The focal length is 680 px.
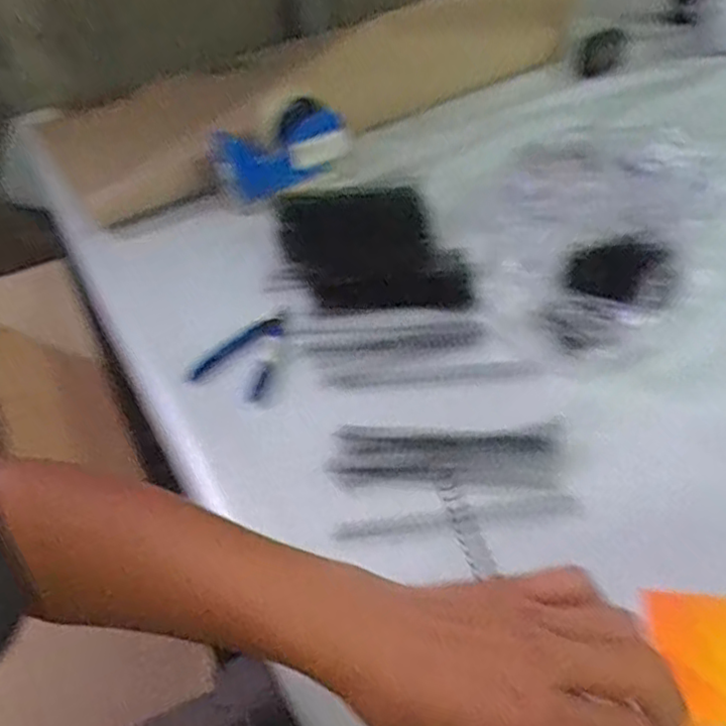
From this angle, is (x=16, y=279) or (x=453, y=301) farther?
(x=16, y=279)

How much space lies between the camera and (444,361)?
1.887ft

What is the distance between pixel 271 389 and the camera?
562 mm

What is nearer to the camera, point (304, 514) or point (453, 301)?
point (304, 514)

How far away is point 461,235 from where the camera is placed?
68.2cm

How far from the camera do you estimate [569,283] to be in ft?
1.89

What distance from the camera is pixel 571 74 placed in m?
1.03

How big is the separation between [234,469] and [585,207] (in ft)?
1.28

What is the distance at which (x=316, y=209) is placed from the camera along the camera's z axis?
740 mm

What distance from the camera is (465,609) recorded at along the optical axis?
27.5 cm

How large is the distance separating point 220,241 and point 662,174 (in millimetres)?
487

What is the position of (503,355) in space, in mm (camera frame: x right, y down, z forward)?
(117, -6, 562)

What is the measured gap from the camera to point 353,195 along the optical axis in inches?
28.88

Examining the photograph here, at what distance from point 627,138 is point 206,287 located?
0.50m

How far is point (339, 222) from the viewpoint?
2.371ft

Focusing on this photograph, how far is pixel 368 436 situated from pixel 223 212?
415 millimetres

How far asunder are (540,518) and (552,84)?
78.0cm

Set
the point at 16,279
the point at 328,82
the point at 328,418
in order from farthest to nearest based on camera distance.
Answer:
the point at 328,82 > the point at 16,279 > the point at 328,418

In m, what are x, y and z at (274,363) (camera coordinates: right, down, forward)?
(-0.076, 0.000, 0.583)

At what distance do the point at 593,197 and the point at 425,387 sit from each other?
0.24m

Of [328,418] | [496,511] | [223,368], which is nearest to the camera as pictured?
[496,511]

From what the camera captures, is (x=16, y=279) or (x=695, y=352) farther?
(x=16, y=279)

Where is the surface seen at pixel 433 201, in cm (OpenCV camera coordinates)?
(7.5, -17.4, 72.8)
